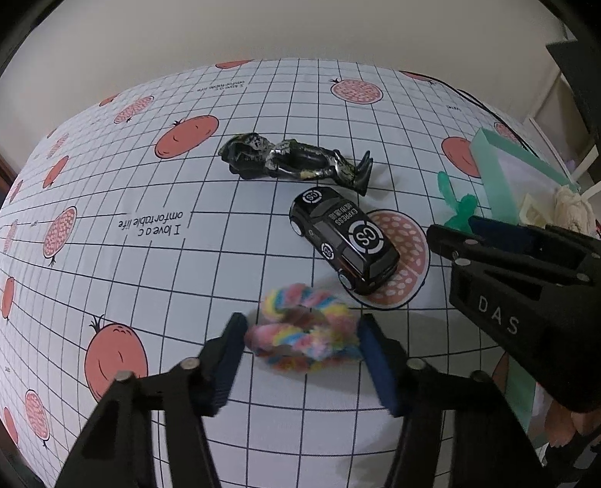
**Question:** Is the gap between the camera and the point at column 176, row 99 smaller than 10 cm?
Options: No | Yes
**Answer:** No

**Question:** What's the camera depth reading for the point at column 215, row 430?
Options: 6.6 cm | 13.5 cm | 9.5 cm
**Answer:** 9.5 cm

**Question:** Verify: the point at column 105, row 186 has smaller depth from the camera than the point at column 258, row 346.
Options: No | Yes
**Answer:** No

